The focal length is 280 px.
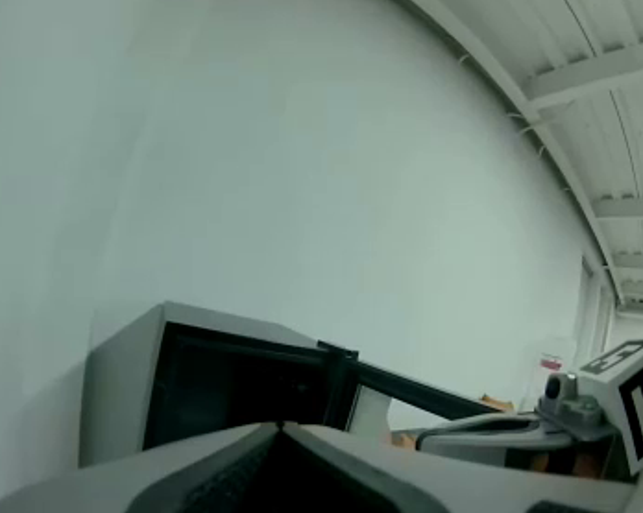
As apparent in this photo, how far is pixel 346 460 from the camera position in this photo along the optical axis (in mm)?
70

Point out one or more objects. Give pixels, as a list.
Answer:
- fridge [233, 386]

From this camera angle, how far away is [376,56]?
1.163 metres

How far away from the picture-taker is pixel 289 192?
3.016 feet

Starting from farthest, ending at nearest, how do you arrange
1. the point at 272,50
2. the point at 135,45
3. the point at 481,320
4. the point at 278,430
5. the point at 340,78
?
the point at 481,320 > the point at 340,78 > the point at 272,50 > the point at 135,45 > the point at 278,430

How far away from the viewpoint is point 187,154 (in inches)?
29.42

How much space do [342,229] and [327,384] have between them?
59.7cm

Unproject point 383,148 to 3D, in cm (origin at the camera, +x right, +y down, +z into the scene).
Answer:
(26.0, -44.7, 114.3)

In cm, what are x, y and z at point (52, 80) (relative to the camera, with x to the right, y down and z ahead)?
(-67.1, -49.8, 47.2)

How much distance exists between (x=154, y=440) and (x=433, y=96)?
174.2 centimetres

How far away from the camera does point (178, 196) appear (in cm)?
73.3

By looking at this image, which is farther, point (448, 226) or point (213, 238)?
point (448, 226)

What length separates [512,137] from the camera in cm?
182.1

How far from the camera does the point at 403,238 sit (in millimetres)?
1184

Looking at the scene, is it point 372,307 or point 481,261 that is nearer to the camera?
point 372,307

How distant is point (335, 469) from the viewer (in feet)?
0.218

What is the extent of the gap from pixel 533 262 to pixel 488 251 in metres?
0.738

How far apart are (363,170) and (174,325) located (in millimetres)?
905
